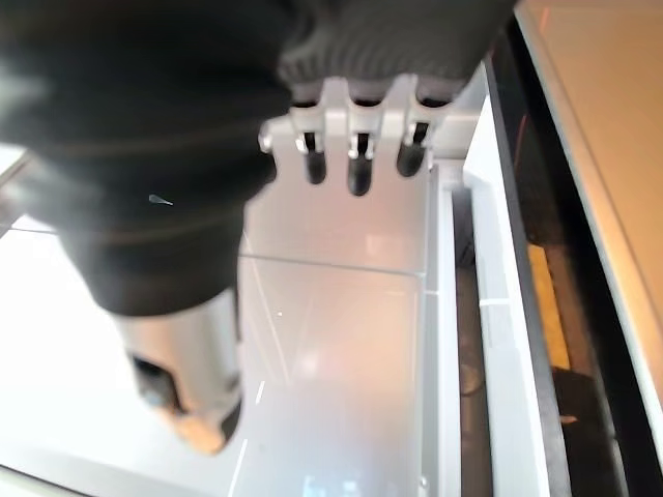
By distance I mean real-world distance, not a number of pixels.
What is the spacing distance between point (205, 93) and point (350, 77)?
37mm

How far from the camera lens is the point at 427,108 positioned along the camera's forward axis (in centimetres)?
13.0

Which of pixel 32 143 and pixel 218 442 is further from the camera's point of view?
pixel 218 442

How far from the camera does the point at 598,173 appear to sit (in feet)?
0.83

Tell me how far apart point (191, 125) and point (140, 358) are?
0.168ft

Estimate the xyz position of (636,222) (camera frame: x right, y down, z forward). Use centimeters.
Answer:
(21.9, -2.9, 22.4)

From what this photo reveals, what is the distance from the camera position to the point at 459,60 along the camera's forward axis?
0.08 meters

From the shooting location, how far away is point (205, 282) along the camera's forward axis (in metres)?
0.07

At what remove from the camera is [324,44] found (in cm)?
6.3

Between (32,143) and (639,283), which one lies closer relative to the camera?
(32,143)

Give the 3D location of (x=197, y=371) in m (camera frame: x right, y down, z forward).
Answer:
(-0.028, 0.025, 0.077)

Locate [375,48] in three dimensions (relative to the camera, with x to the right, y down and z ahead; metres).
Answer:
(0.012, -0.045, 0.069)

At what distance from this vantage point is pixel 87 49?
0.142ft

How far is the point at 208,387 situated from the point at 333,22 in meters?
0.08

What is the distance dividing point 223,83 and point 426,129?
117 mm

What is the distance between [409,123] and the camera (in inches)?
5.64

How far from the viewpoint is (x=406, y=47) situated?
0.230 ft

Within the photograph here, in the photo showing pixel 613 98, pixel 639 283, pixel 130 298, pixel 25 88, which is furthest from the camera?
pixel 613 98

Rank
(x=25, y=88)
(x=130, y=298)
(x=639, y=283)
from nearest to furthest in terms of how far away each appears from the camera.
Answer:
(x=25, y=88) < (x=130, y=298) < (x=639, y=283)

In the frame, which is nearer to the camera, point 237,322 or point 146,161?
point 146,161

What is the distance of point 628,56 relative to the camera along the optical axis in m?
0.34

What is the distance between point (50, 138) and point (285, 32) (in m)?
0.04
